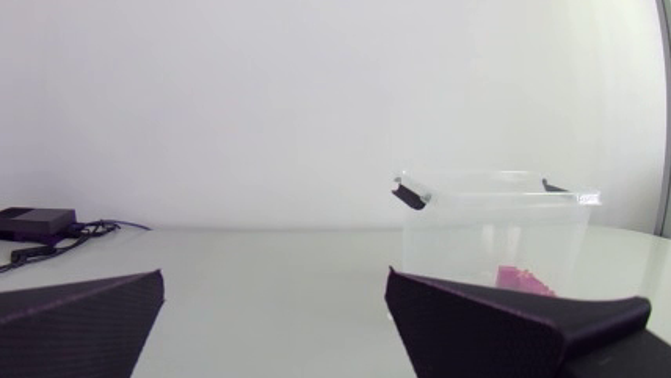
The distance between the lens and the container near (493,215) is 37.7 cm.
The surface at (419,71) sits 78.5 cm from the camera.
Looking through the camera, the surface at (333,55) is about 75.2 cm away.
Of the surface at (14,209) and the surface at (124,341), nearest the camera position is the surface at (124,341).
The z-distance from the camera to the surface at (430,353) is 8.2 cm.
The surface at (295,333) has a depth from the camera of 40.8 cm.
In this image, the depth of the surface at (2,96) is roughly 63.4 cm.
